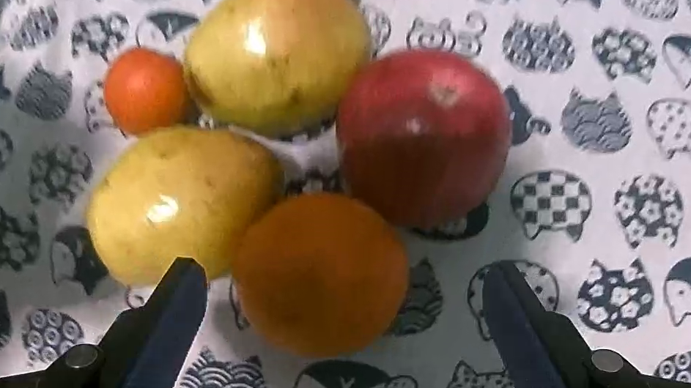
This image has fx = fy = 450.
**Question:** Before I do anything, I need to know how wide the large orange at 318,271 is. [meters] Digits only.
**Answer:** 0.059

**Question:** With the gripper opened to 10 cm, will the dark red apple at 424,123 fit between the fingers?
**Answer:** yes

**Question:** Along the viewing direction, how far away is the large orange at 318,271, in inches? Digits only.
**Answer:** 5.5

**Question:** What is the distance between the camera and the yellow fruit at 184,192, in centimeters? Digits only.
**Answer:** 14.9

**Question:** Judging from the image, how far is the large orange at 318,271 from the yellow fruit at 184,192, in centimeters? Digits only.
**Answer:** 5.4

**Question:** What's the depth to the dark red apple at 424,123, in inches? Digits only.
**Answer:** 5.9

